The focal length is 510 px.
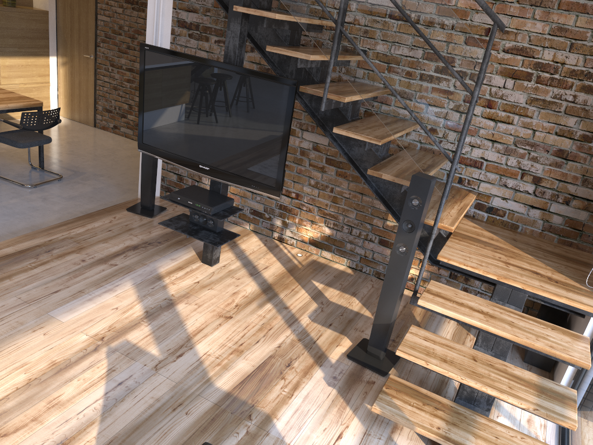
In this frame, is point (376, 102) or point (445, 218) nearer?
point (376, 102)

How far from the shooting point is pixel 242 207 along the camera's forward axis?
15.2ft

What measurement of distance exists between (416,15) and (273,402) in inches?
83.9

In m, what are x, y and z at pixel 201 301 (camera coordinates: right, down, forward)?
(-0.64, 0.48, 3.47)

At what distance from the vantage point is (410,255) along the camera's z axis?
286cm

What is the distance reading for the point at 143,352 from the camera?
2897 mm

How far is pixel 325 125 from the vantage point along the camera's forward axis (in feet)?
11.6

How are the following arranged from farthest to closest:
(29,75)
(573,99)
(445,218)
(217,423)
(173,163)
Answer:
(29,75), (173,163), (573,99), (445,218), (217,423)

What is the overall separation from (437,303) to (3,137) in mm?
4564

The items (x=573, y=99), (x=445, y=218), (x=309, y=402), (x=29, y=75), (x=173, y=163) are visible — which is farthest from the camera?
(x=29, y=75)

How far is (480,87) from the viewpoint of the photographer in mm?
2563

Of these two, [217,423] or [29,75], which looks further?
[29,75]

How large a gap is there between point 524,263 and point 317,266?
5.47ft

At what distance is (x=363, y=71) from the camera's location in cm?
281

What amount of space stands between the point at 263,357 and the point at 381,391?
75cm

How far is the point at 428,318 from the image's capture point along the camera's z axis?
377cm

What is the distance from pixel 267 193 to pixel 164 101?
3.17 ft

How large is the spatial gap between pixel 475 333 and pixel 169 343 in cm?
214

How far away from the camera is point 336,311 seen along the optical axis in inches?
143

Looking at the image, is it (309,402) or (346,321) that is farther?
(346,321)

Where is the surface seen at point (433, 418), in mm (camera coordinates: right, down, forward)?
(674, 925, 2526)

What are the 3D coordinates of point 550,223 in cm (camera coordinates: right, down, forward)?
(173, -4, 350)

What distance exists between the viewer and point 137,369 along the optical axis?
9.05ft
